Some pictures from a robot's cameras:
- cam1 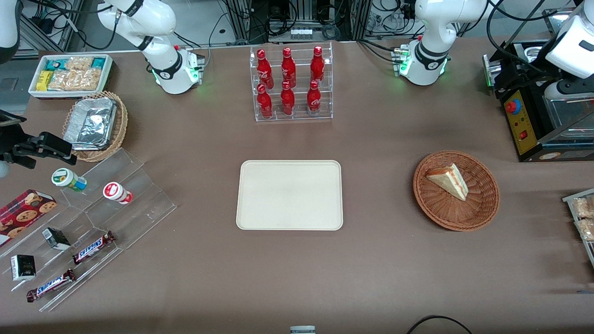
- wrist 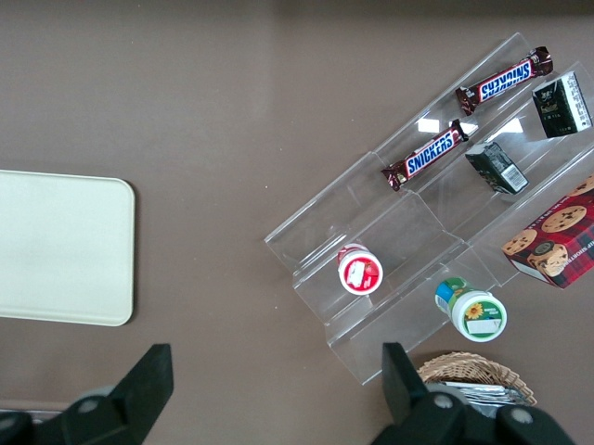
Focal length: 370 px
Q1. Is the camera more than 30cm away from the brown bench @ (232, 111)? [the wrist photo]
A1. yep

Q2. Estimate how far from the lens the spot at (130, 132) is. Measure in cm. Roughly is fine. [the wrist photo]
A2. 61

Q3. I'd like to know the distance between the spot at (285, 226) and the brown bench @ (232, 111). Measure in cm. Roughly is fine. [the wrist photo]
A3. 21

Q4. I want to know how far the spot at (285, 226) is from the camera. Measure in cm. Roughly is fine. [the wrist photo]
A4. 61

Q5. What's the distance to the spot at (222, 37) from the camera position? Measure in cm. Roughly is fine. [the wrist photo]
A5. 58

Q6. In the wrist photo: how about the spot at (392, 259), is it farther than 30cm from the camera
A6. yep

